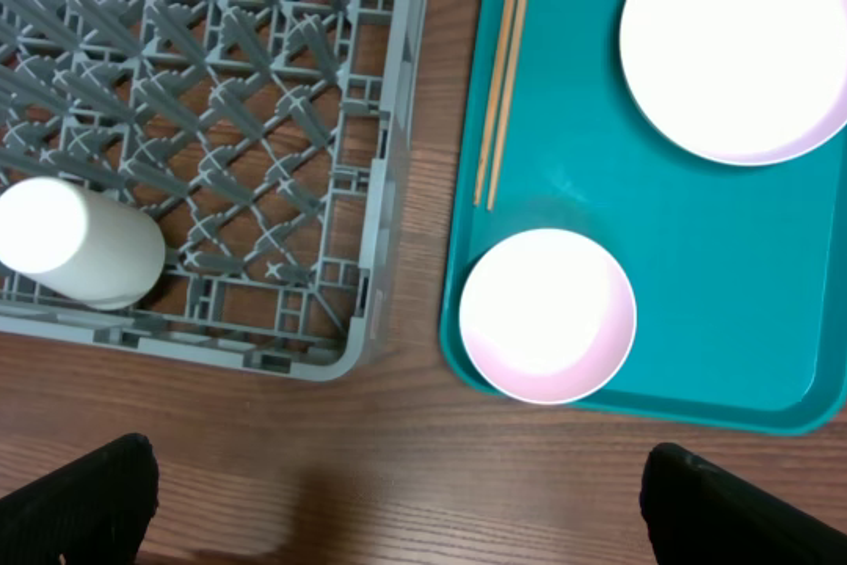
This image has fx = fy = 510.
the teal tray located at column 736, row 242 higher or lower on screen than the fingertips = higher
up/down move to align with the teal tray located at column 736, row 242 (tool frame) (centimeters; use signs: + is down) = +7
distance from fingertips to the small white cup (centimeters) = 27
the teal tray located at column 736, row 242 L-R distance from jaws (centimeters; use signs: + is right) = +26
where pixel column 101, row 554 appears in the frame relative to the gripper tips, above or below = below
